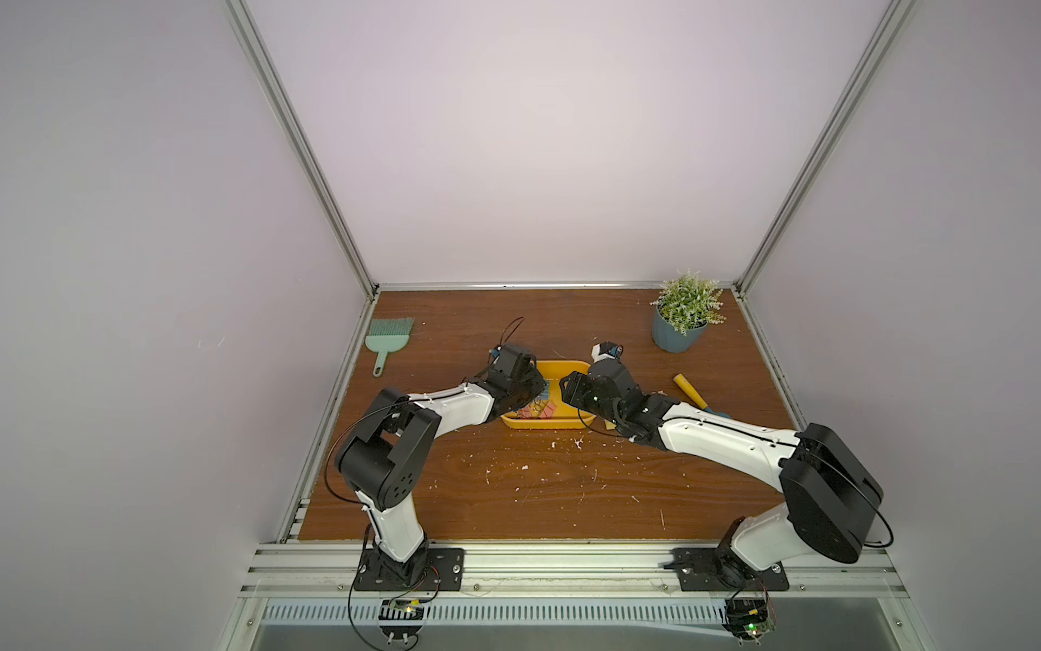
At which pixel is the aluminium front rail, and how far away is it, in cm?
(565, 566), 76.2 cm
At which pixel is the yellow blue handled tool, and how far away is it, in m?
(680, 380), 0.997 m
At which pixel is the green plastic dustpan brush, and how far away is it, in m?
(386, 335), 1.122 m
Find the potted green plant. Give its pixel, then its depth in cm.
(686, 305), 95.7 cm
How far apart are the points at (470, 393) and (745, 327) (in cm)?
87.6
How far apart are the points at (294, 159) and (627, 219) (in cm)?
85.2
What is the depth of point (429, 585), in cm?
73.0
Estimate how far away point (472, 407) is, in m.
0.637
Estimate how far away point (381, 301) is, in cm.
122.7
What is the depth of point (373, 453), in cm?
49.5
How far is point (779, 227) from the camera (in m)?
1.070
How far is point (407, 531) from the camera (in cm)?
61.6
